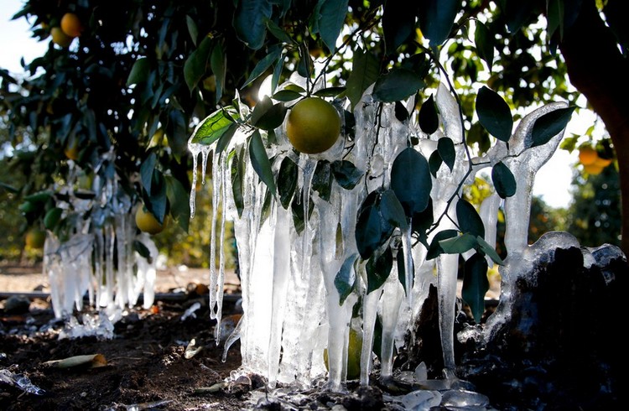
**How far should the jaws open to grab the ripe orange on tree seen at (313, 126) (mm)? No need to be exact.**
73 mm

**Give your best guess for how wide the ice formation seen at (332, 251) is. (in mm) No need to be exact.**
479 mm

**How long is the green leaf seen at (475, 285) at its longest point (mm)? No need to be exact.**
85 mm

**From the camera, how far is the ice formation seen at (332, 251) (mm)? No need to be exact.**
1209 mm

